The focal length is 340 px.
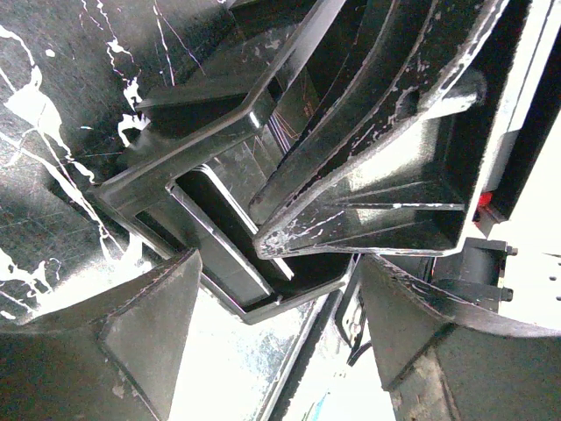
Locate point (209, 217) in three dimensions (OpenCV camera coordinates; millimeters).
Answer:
(-31, 2, 145)

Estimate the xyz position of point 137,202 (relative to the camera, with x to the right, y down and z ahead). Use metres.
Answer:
(-0.056, -0.005, 0.133)

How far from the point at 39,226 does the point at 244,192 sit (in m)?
0.100

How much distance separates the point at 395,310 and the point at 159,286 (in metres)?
0.071

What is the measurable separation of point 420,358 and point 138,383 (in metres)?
0.072

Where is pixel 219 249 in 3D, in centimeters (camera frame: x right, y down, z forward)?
(-2.8, 1.6, 15.3)

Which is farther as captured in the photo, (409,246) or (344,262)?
(344,262)

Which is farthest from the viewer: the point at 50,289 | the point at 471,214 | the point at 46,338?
the point at 50,289

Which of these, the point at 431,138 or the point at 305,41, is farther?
the point at 305,41

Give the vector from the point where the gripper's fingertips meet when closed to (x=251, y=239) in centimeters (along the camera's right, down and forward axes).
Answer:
(-1.2, -0.8, 0.4)

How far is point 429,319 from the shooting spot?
0.079m

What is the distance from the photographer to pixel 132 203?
0.438 feet

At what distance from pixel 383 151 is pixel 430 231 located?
0.046m

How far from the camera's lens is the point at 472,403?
6.5 centimetres

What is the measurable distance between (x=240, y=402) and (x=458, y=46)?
258 mm

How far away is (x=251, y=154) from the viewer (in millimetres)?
202

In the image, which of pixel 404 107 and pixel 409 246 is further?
pixel 409 246

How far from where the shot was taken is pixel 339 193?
12.1cm

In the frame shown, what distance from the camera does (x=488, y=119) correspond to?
0.093 meters

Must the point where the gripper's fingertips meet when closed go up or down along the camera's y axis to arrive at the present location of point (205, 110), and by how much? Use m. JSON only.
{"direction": "up", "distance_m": 0.061}

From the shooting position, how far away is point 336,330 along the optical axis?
14.77 inches

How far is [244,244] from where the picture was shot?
15.5cm

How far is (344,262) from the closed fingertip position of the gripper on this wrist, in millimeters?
47

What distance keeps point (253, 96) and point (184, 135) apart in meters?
0.037

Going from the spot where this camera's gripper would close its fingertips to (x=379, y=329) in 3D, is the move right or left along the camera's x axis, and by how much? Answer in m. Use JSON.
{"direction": "right", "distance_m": 0.036}

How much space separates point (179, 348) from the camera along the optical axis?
122 millimetres

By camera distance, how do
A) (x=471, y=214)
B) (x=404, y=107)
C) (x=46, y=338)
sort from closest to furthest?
(x=46, y=338), (x=404, y=107), (x=471, y=214)
